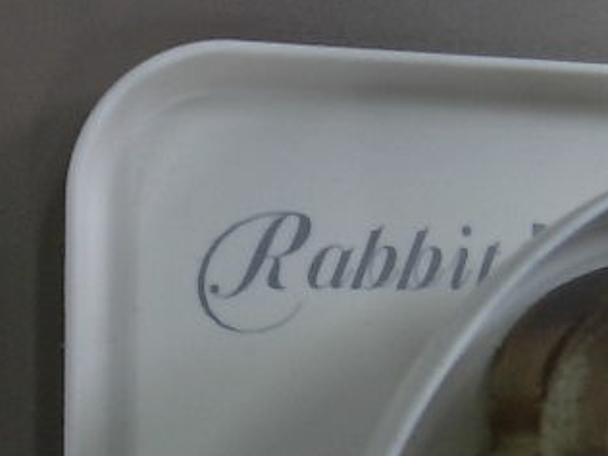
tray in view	1
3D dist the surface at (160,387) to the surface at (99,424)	1.5 cm
